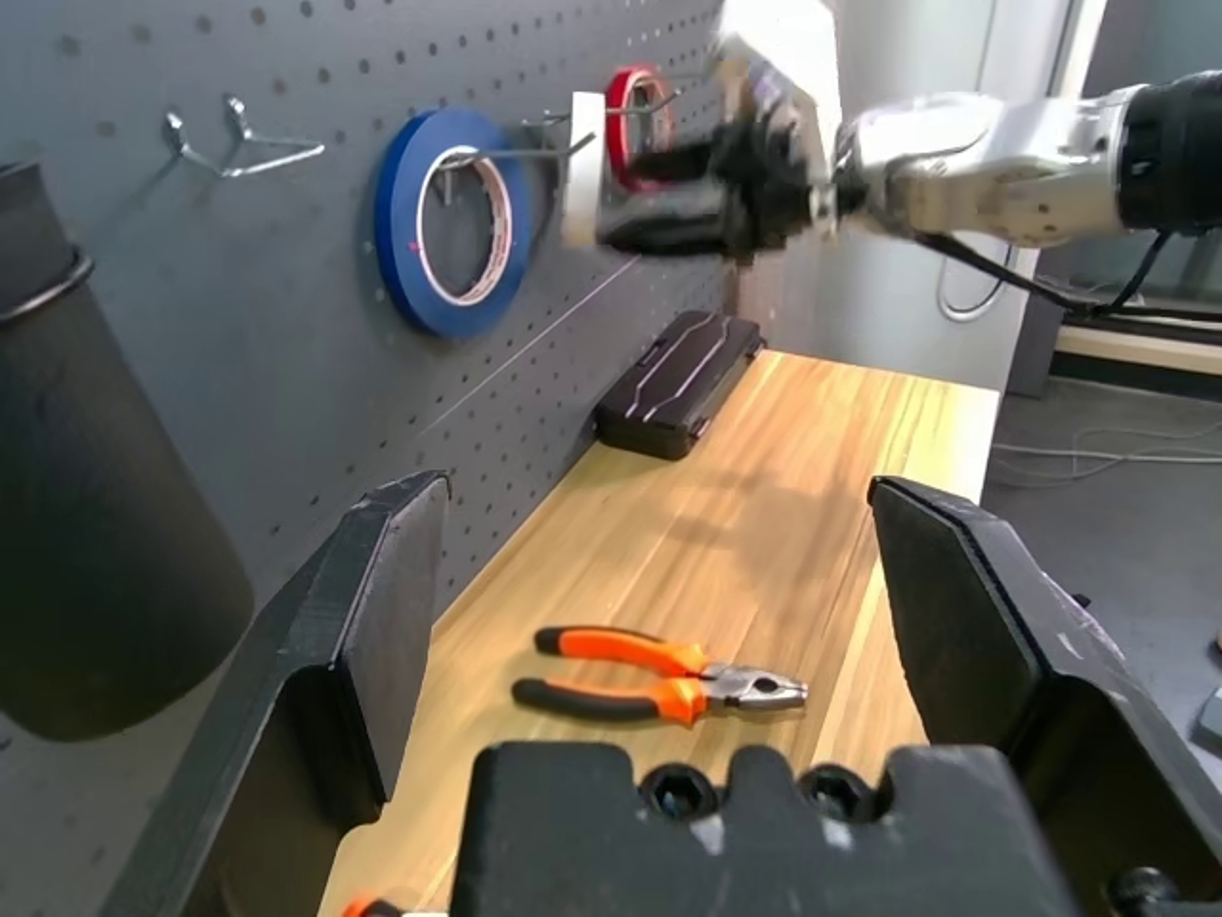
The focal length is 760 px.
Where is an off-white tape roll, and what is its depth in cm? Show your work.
Pixel: (583, 176)
Endpoints: (577, 246), (591, 92)
Apparent size = √((591 − 577)² + (246 − 92)²) = 155 px
Actual size ≈ 8.7 cm
Distance from the camera = focal length × actual size ÷ apparent size = 760 × 8.7 ÷ 155 = 42.7 cm
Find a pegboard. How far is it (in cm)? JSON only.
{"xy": [287, 377], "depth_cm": 33.4}
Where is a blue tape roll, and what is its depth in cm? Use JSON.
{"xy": [440, 134], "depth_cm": 37.4}
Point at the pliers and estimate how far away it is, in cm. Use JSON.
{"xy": [701, 682], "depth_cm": 40.5}
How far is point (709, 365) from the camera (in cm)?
65.8
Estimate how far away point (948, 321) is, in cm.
99.5
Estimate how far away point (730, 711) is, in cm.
40.6
